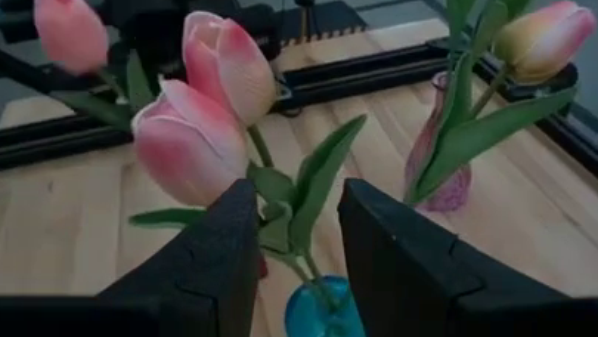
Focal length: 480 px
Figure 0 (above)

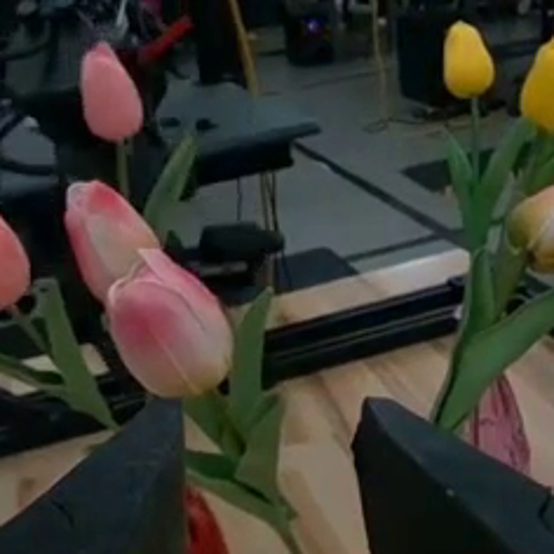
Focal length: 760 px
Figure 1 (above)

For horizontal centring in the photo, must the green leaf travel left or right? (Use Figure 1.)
Left.
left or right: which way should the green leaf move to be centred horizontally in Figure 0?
Right.
